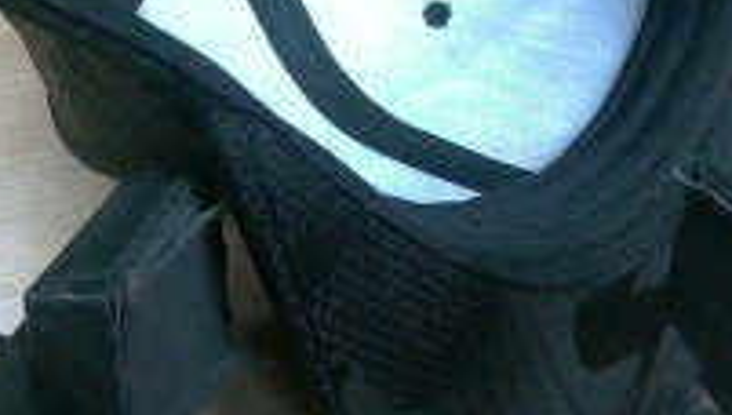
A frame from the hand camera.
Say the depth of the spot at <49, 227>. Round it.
Around 0.18m.

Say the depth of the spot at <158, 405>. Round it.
Around 0.08m.

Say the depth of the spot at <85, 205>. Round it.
Around 0.19m.

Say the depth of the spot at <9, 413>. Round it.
Around 0.06m.

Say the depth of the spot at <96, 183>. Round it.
Around 0.19m.

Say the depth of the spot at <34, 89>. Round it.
Around 0.20m.

